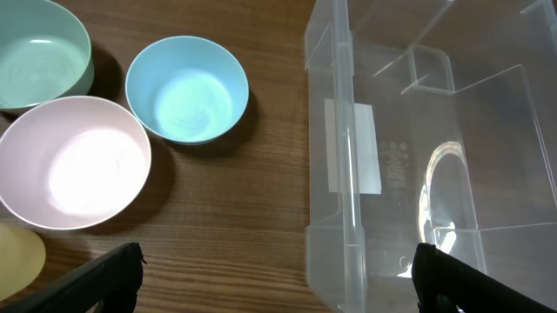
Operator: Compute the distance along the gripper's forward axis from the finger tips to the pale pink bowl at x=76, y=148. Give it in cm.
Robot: That'd be 18.5 cm.
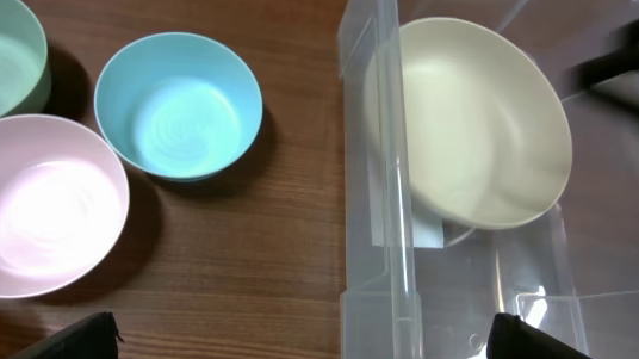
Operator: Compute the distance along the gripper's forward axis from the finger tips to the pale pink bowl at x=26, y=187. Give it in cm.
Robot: That'd be 18.4 cm.
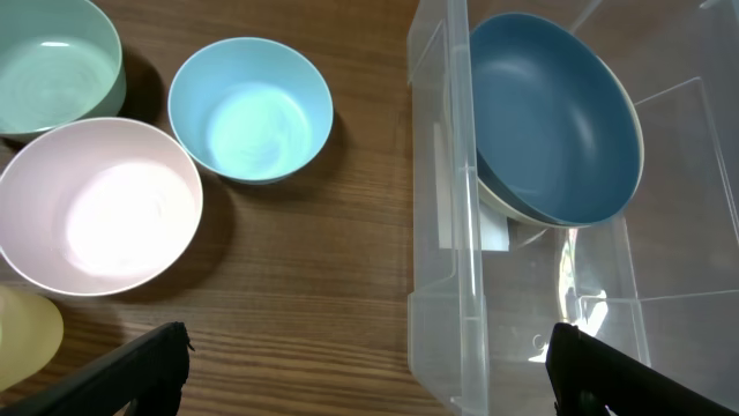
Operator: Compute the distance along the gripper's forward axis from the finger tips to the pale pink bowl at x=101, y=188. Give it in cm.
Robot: That'd be 18.6 cm.
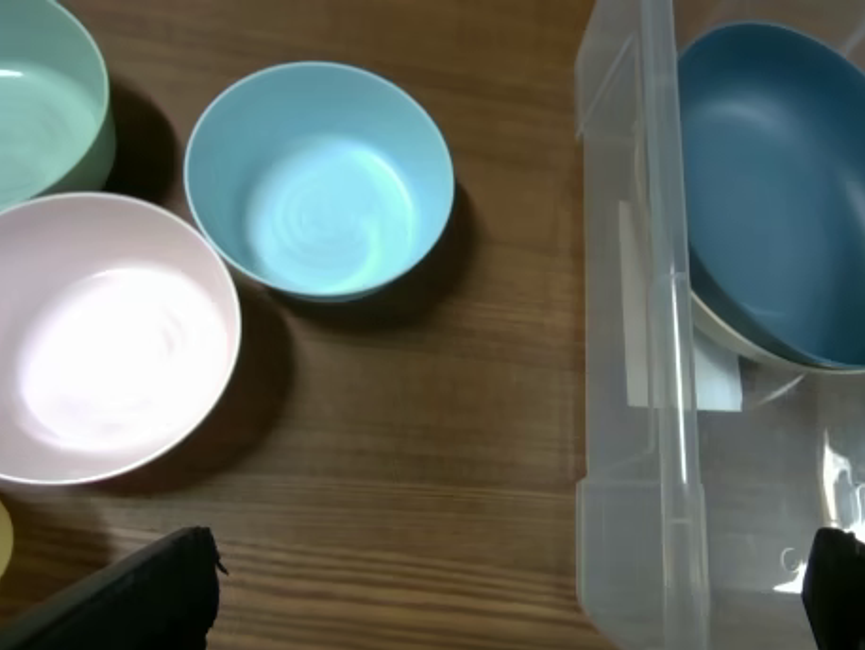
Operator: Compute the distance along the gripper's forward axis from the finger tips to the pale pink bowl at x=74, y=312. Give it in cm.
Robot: That'd be 18.5 cm.
